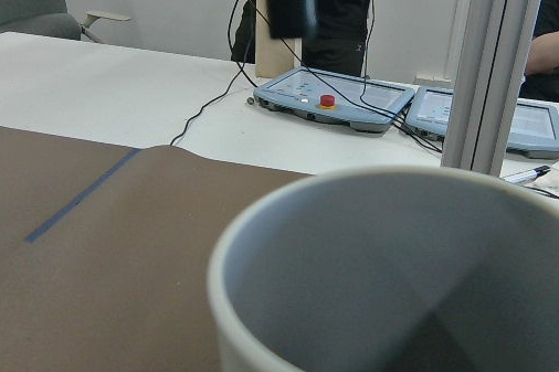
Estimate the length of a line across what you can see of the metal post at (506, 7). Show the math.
Real size ~ 6.0 cm
Edge pixels: (472, 0), (536, 13)
Size in pixels = sqrt((536 - 472)**2 + (13 - 0)**2) = 65 px
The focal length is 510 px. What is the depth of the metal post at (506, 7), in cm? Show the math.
Distance from the camera = focal length * real size / size in pixels = 510 * 6.0 / 65 = 47.1 cm
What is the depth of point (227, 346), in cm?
9.2
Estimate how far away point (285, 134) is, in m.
0.946
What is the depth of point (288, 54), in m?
1.201
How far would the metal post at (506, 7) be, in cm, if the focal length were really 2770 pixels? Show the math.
Distance from the camera = focal length * real size / size in pixels = 2770 * 6.0 / 65 = 255.7 cm
